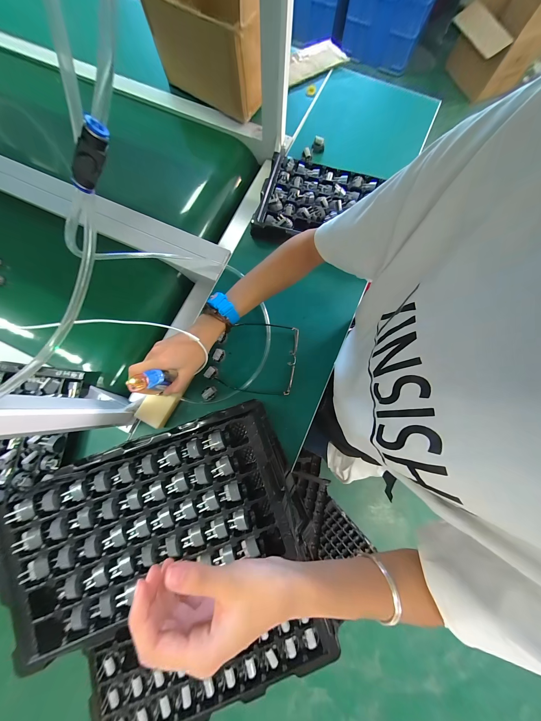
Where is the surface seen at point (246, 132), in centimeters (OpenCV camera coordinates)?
(-5.9, -55.9, 55.7)

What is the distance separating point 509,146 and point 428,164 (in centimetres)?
5.8

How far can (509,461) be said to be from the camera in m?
0.167

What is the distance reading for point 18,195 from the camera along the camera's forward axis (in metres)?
0.530

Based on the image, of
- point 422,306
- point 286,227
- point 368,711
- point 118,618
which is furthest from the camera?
point 368,711

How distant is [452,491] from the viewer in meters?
0.204

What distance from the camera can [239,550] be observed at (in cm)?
30.8

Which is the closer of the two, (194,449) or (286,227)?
(194,449)

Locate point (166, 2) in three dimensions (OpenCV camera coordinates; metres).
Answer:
(-0.190, -0.658, 0.418)

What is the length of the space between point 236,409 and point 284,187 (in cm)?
49.8

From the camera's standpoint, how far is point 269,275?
14.25 inches

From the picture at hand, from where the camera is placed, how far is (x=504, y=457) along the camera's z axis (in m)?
0.170

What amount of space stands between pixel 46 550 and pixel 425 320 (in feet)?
1.715

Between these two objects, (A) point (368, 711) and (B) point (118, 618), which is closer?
(B) point (118, 618)

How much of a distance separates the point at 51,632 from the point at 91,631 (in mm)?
55

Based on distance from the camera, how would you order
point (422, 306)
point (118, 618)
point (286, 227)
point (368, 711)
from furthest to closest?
point (368, 711)
point (286, 227)
point (118, 618)
point (422, 306)

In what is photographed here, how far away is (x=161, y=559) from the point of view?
306 millimetres

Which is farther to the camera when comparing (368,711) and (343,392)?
(368,711)

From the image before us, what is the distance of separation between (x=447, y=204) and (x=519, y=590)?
1.113 ft

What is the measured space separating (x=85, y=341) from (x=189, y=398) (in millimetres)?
264

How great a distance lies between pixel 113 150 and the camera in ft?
2.017

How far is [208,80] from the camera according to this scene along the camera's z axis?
1.734 feet

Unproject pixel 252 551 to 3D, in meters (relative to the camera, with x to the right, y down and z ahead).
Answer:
(-0.024, 0.258, 0.307)
